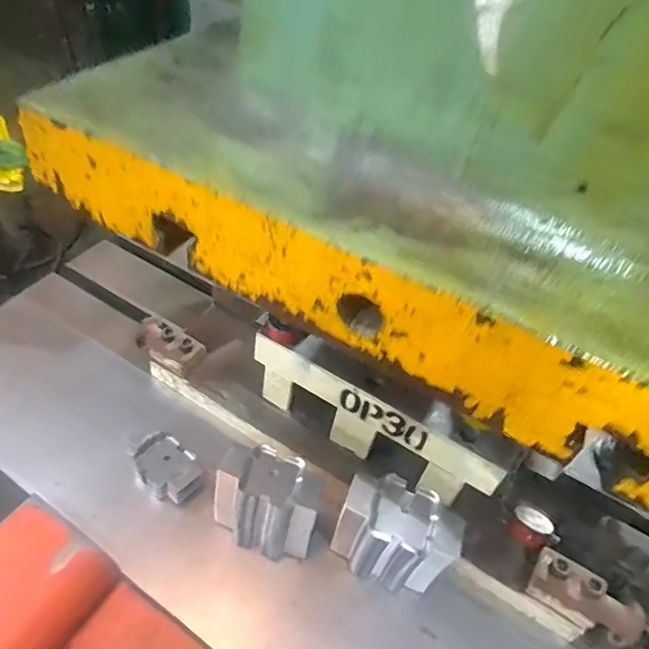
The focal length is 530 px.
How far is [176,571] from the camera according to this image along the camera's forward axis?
548 millimetres

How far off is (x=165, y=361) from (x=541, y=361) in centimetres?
46.9

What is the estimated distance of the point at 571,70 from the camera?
0.270 metres

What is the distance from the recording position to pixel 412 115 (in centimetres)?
31.8

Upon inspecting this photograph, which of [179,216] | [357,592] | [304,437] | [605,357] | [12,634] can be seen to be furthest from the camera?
[304,437]

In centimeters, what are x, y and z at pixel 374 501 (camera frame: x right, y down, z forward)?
(4.3, 15.8, 49.4)

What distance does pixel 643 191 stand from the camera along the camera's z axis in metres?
0.290

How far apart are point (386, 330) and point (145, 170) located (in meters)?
0.193

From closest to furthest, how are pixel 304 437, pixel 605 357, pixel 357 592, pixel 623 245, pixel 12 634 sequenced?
1. pixel 605 357
2. pixel 623 245
3. pixel 12 634
4. pixel 357 592
5. pixel 304 437

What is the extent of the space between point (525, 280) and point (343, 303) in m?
0.103

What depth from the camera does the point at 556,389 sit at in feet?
0.947

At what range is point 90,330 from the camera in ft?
2.277

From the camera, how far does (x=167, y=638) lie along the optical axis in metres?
0.502

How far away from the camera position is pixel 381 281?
1.001ft

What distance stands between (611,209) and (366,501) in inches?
12.51

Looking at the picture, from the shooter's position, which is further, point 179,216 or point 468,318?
point 179,216

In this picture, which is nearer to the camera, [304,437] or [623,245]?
[623,245]

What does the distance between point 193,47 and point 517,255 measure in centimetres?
36.6

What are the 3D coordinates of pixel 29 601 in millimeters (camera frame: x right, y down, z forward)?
(-271, 252, 472)

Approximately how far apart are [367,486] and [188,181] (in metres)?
0.320

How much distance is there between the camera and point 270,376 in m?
0.625

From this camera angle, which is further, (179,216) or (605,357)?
(179,216)

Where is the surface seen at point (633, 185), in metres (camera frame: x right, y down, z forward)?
(0.158, -0.073, 0.290)
